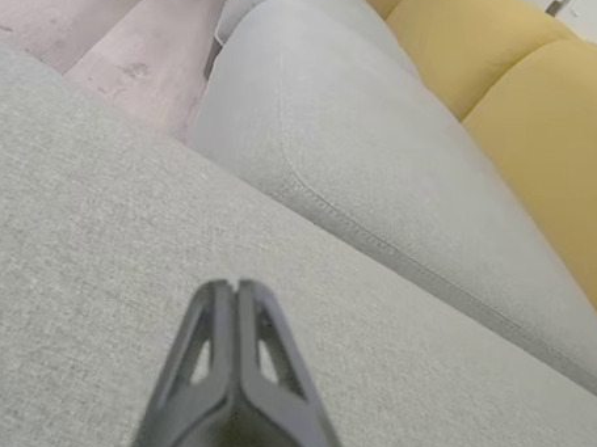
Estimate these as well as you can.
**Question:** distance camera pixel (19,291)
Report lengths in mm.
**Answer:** 202 mm.

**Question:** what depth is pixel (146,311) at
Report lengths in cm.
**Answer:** Around 23.5 cm.

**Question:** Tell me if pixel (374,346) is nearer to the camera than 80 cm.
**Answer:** Yes.

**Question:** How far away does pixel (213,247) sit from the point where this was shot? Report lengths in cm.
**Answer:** Roughly 30.3 cm.

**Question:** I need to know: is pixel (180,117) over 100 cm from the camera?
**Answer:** Yes.

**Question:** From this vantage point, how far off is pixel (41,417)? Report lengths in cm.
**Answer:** Depth: 17.2 cm.

